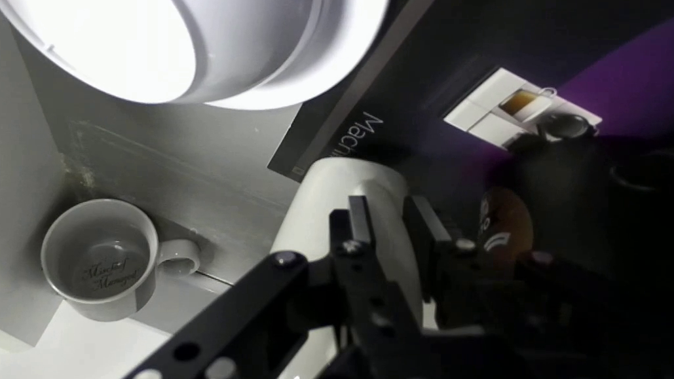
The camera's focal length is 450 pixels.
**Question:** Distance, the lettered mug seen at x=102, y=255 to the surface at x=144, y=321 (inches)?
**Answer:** 3.4 in

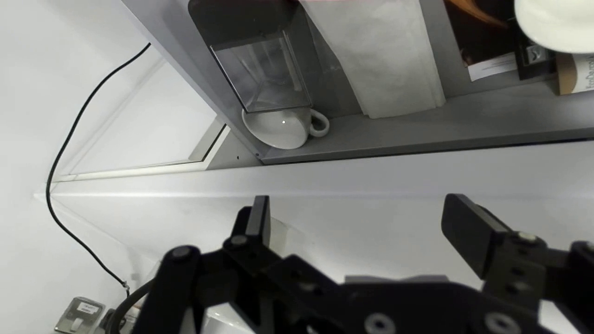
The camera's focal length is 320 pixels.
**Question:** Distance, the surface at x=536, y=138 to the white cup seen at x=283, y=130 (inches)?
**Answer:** 11.8 in

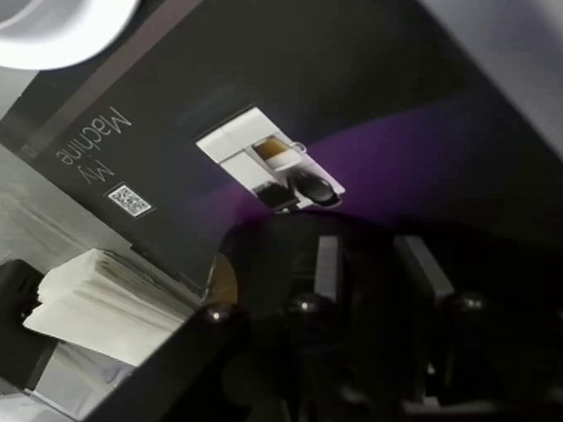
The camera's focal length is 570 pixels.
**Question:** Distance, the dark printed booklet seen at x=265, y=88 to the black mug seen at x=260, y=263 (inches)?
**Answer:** 2.3 in

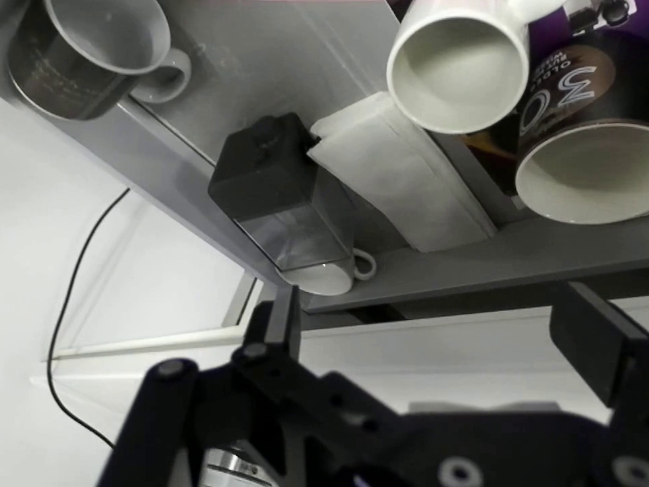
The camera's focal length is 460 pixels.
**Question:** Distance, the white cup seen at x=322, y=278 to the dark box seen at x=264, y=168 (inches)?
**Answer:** 8.6 in

